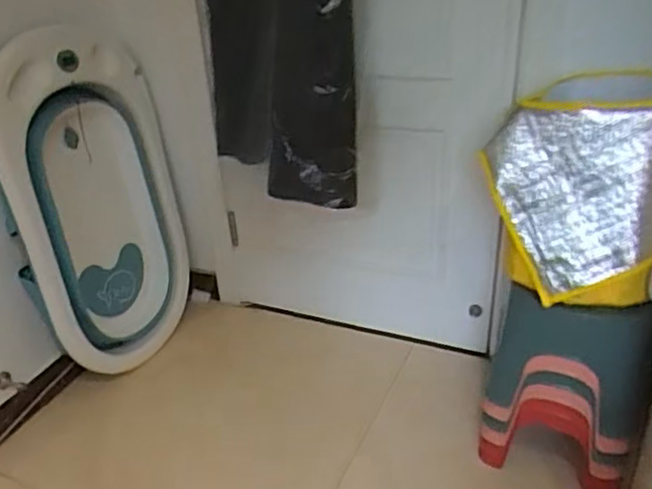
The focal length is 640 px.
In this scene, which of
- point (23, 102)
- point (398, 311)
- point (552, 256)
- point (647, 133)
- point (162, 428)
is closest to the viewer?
point (647, 133)

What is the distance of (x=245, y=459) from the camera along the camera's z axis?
4.544 ft

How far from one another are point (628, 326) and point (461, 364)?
0.487 meters

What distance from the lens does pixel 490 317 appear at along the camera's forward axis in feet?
4.923

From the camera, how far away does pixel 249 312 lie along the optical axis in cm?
172.7

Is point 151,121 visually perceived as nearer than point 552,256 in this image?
No

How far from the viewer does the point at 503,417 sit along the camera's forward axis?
1199 millimetres

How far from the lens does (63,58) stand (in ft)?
4.416

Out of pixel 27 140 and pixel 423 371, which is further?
pixel 423 371

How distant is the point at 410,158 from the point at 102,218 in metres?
0.710

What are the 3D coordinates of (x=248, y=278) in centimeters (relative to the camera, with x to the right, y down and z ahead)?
(-21.2, 9.3, 172.8)

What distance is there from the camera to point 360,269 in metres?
1.578

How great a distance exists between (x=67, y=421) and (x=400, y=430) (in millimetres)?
759

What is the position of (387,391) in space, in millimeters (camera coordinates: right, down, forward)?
(142, 339, 1473)

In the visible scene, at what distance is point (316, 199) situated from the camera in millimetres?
1320

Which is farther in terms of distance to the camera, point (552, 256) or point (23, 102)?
point (23, 102)

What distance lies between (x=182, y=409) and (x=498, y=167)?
2.999 feet

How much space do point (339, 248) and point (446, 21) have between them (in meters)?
0.557

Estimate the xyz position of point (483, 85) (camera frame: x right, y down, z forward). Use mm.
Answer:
(308, -311, 1309)

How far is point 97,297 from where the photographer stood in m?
1.491

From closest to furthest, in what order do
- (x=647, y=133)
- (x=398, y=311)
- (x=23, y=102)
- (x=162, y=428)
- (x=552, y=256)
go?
(x=647, y=133)
(x=552, y=256)
(x=23, y=102)
(x=162, y=428)
(x=398, y=311)

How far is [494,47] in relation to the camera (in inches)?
50.68

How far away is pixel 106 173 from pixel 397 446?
884 millimetres
